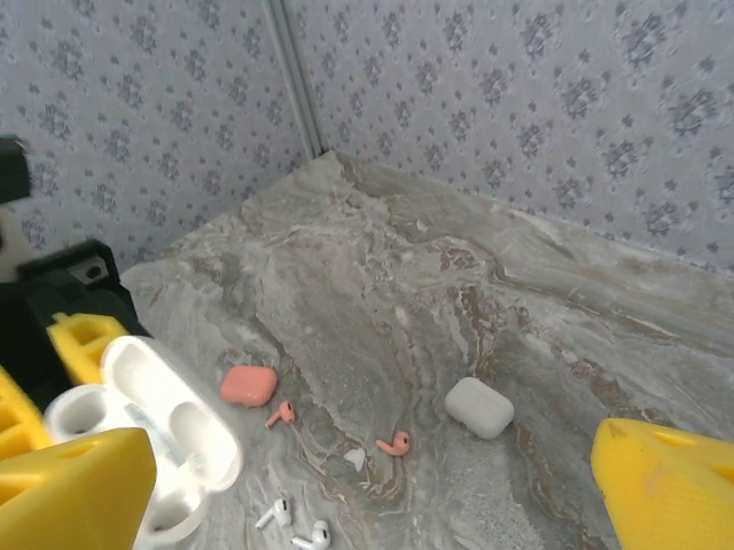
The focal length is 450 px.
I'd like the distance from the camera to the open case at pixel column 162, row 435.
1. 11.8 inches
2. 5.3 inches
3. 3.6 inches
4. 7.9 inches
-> 2
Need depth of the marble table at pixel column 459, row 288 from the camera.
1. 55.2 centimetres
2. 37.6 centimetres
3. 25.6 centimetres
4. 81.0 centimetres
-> 1
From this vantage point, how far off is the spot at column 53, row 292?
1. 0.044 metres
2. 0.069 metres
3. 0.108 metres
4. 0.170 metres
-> 4
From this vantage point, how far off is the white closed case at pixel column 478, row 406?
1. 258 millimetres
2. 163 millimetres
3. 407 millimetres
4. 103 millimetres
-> 3
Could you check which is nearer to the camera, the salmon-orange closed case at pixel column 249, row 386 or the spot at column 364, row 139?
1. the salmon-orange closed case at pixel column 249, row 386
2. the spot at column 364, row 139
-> 1
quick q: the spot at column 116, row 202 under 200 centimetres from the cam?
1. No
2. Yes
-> 2
